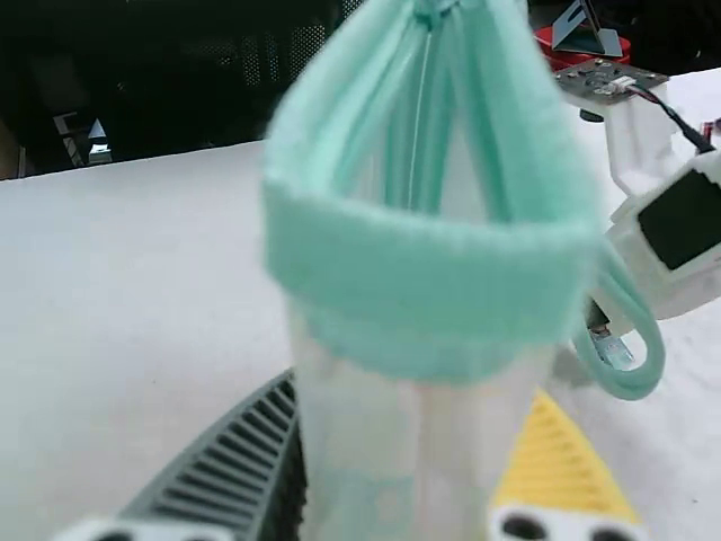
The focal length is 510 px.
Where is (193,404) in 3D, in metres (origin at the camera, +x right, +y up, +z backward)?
(-0.090, -0.073, -0.277)

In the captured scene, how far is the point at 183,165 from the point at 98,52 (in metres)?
0.177

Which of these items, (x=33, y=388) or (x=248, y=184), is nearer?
(x=33, y=388)

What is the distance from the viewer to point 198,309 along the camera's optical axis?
32.8 cm

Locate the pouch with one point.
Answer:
(427,282)

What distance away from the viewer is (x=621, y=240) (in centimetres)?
21.4

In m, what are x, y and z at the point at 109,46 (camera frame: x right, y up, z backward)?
(-0.246, 0.220, -0.503)

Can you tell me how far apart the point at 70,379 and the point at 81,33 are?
364mm

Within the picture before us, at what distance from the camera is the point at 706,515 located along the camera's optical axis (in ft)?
0.761

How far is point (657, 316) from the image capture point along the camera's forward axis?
218 mm

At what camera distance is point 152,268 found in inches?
13.96

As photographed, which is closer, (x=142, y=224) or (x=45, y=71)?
(x=142, y=224)

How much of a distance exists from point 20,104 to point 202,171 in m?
1.089

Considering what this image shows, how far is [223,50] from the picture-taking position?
0.536 metres

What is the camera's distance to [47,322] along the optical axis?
319 millimetres

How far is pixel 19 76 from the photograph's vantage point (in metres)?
1.219

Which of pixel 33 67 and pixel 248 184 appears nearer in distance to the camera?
pixel 248 184

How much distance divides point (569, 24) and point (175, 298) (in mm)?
1268
